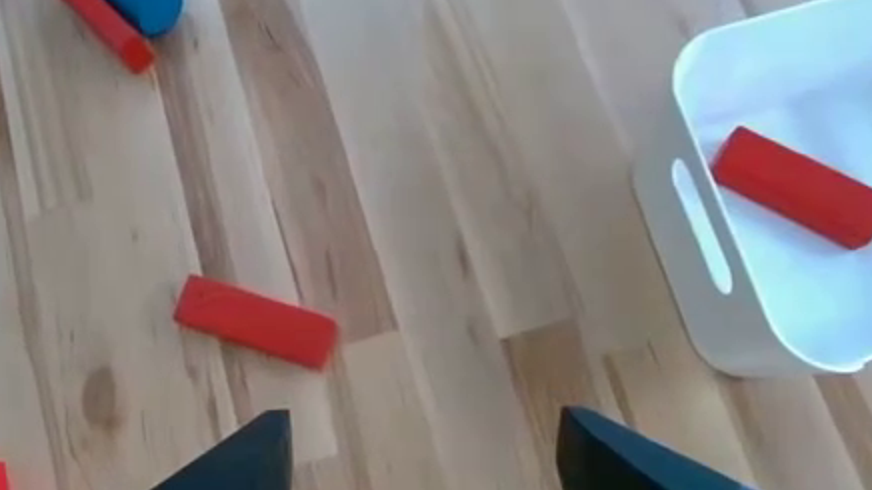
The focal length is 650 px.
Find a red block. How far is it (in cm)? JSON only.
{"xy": [805, 191], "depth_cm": 30.1}
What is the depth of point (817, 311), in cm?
30.4
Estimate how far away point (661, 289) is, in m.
0.314
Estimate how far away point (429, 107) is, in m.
0.343
